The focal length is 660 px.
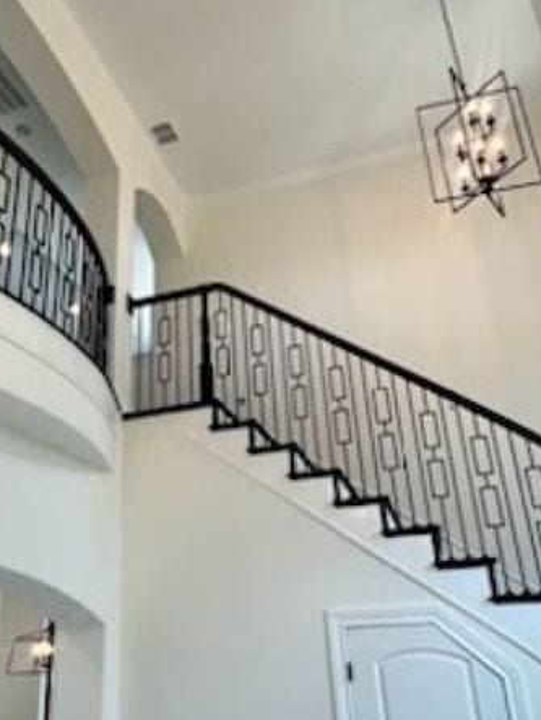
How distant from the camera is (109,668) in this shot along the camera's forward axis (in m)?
4.21

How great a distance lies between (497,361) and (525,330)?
1.19 feet

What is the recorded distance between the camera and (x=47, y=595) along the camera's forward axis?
380cm

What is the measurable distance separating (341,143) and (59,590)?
529 cm

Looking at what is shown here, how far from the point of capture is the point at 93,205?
5.80 metres

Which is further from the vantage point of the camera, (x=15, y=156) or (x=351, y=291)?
(x=351, y=291)

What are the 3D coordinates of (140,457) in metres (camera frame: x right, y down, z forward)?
(-0.98, 0.73, 4.85)

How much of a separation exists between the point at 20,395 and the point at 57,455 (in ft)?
2.79

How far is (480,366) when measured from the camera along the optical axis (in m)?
6.17

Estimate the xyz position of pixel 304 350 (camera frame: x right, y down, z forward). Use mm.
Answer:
(316, -87, 6579)

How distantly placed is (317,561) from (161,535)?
1.11 m

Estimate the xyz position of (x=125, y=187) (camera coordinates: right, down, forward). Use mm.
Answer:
(-1325, -1553, 5964)

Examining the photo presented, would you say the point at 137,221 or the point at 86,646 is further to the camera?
the point at 137,221

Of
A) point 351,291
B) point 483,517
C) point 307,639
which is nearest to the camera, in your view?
point 307,639

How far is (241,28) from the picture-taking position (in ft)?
18.6

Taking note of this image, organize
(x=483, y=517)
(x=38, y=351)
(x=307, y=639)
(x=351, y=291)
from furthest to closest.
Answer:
(x=351, y=291), (x=483, y=517), (x=307, y=639), (x=38, y=351)

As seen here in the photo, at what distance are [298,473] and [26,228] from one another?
2.40m

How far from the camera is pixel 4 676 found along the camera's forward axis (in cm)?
883

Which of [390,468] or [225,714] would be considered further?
[390,468]

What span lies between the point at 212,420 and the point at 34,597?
1.70 m

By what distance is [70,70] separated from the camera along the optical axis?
528 centimetres

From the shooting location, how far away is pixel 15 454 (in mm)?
3588

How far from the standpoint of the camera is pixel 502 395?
6006 millimetres
